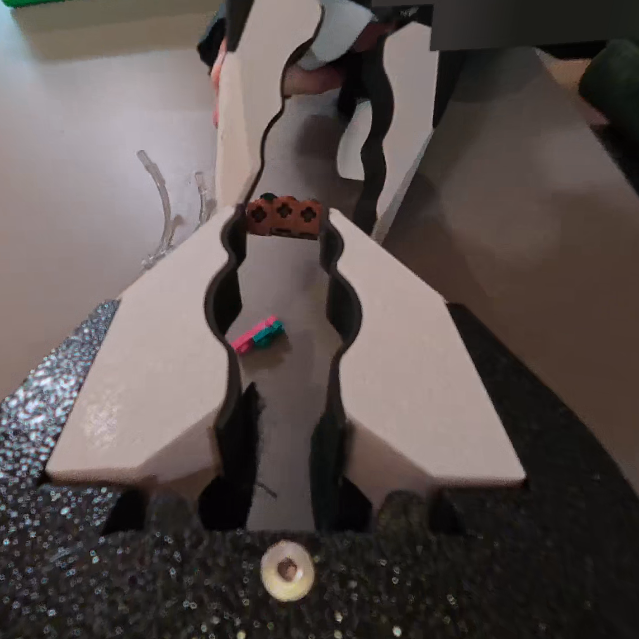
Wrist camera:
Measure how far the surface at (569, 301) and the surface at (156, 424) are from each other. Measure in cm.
17.5
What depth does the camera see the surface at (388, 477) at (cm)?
7.3
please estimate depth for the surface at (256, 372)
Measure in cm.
18.8
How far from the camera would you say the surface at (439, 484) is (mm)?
68
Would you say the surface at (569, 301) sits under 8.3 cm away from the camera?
No.
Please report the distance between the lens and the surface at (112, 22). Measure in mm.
365
